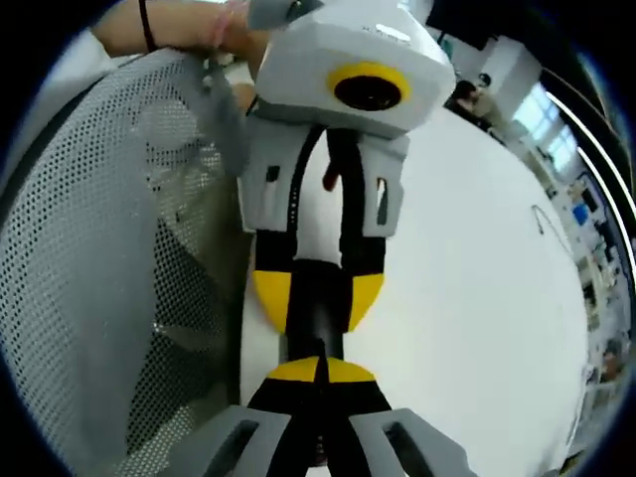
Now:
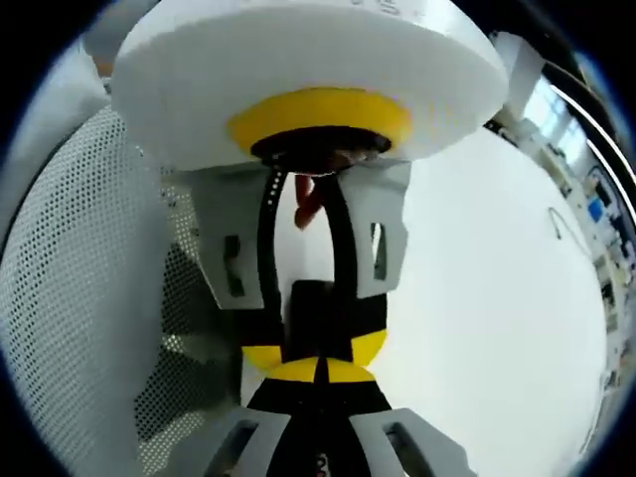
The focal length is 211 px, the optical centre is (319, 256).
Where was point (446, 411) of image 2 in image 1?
[438, 379]
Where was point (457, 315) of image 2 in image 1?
[443, 287]
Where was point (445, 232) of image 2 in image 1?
[431, 212]
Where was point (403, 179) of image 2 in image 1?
[403, 150]
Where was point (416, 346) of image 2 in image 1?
[407, 312]
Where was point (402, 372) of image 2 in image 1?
[395, 336]
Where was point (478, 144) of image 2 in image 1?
[469, 139]
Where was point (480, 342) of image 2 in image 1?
[465, 314]
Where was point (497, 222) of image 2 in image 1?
[480, 209]
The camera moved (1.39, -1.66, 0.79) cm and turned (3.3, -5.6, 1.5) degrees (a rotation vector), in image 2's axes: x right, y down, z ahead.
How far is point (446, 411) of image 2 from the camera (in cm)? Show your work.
Same point in image 1: (438, 379)
Lens distortion: too large to triangulate
Depth ≈ 11.3 cm
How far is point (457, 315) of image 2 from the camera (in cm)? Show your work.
Same point in image 1: (443, 287)
Lens distortion: too large to triangulate
Depth ≈ 15.5 cm
